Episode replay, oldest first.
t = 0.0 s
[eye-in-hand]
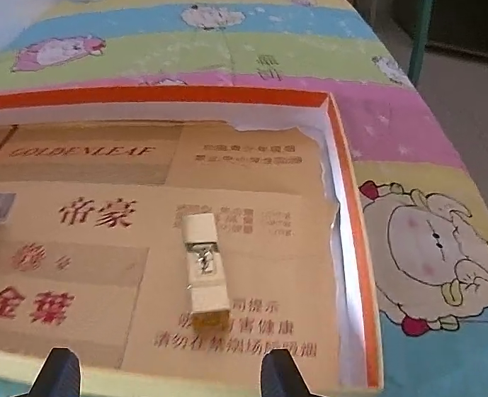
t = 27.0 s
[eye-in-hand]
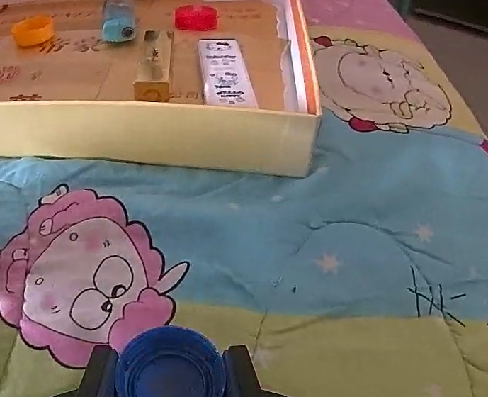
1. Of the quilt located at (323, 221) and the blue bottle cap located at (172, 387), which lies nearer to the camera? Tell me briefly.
The blue bottle cap, by the look of it.
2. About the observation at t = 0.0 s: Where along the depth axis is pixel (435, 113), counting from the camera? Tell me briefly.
Maybe 142.8 cm.
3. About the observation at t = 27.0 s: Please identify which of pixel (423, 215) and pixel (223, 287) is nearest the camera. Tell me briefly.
Pretty sure it's pixel (223, 287).
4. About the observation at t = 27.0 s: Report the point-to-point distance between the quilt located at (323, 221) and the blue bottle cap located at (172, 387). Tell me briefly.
They're about 9.5 cm apart.
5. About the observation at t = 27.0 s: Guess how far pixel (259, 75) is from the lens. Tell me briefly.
25.0 cm, roughly.
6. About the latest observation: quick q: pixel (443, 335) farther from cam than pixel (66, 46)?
No
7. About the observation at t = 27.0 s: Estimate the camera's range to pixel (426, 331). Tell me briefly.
I'd estimate 14.6 cm.
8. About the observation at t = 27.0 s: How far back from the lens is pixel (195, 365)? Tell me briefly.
11.4 cm or so.
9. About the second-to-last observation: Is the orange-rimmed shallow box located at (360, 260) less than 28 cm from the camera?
Yes
